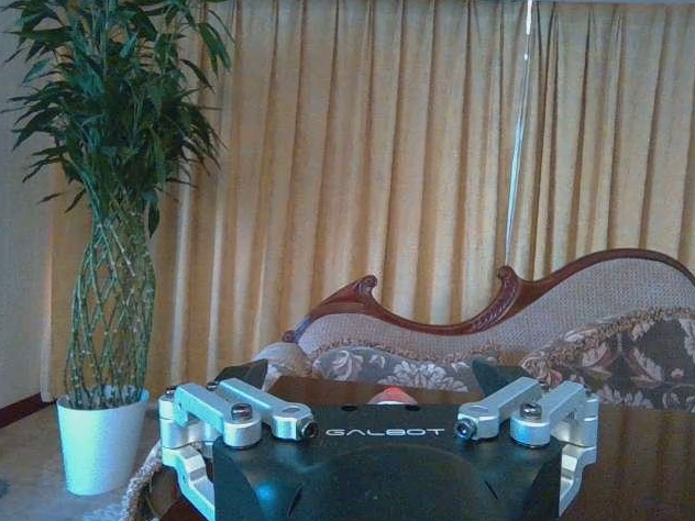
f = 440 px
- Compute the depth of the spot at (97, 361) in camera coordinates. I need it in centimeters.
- It's about 179.3 centimeters away.
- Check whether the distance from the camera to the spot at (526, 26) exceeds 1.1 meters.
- Yes
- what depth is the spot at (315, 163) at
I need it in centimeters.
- 232.5 centimeters.
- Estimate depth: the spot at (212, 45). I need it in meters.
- It's about 1.894 meters away.
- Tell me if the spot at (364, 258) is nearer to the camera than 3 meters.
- Yes
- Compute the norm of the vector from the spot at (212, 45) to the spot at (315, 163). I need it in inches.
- Looks like 28.7 inches.
